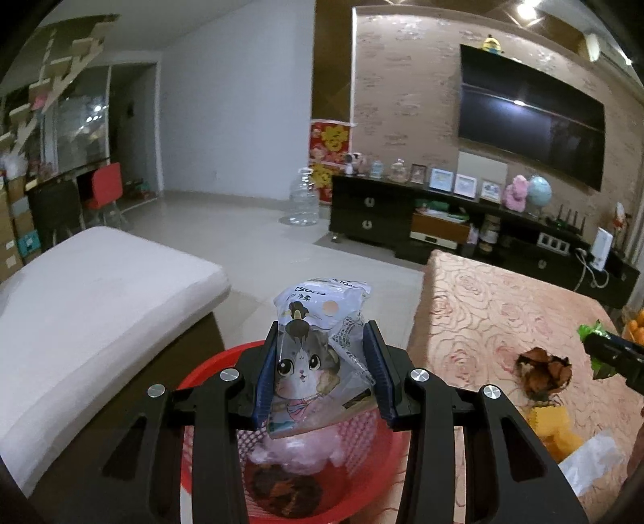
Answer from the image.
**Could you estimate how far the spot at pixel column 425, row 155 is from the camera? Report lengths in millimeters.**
1502 mm

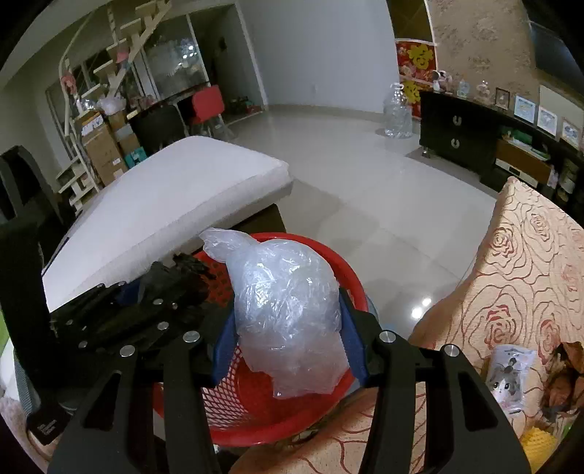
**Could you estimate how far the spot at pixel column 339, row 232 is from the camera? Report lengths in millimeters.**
877 mm

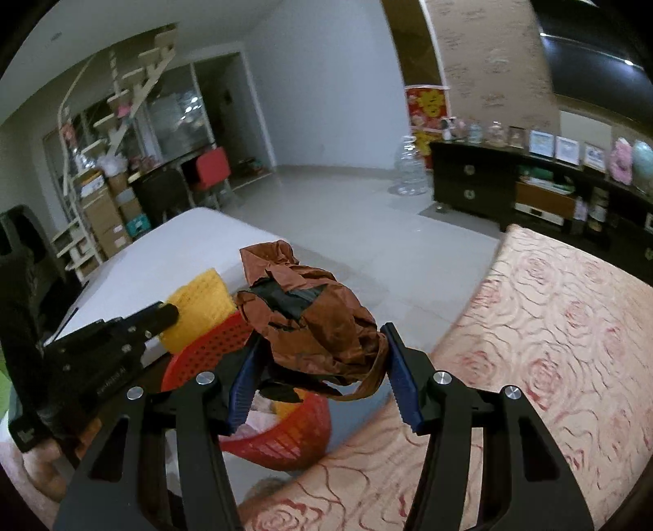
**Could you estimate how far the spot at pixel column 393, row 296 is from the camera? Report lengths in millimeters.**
940 mm

